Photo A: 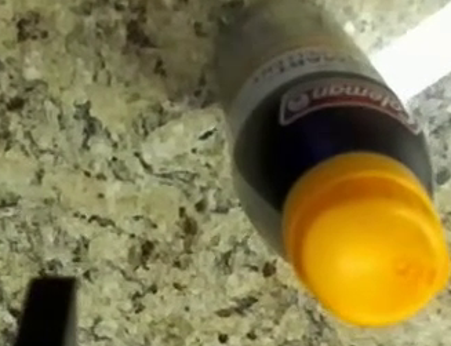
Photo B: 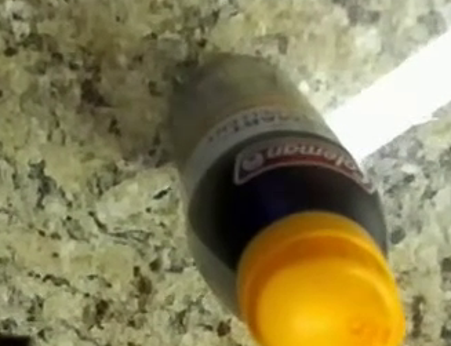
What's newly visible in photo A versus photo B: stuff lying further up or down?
Down

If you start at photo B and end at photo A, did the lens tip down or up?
Down

